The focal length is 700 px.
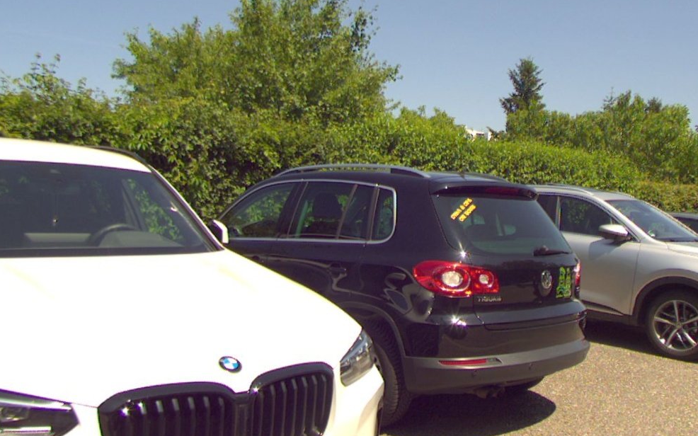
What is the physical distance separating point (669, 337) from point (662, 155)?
14154 mm

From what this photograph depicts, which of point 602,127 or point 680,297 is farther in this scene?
point 602,127

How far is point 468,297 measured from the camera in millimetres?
4104

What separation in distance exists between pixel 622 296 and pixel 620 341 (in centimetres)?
55

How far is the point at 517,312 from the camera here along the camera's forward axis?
423 centimetres

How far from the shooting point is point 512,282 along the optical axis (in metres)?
4.27

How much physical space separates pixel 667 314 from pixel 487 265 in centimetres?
410

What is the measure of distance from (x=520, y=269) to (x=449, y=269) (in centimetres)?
45

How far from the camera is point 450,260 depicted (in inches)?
164

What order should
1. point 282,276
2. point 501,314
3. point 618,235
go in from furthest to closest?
point 618,235 > point 501,314 > point 282,276

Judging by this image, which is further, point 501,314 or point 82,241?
point 501,314

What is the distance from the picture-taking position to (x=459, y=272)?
14.0 feet

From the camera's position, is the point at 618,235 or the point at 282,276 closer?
the point at 282,276

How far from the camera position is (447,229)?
427 cm

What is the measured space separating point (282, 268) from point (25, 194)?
2.66 m

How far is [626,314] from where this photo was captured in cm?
741

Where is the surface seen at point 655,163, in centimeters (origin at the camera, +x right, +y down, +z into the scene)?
(877, -150, 2006)

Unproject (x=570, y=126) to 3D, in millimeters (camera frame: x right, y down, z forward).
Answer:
(6634, -2637, 21070)

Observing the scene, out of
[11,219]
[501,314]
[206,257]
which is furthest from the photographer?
[11,219]

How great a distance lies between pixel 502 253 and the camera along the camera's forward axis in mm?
4364

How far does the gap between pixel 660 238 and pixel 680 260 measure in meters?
0.36

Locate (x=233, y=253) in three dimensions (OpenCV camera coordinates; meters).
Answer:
(-0.58, 0.18, 3.56)

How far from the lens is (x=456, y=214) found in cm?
437
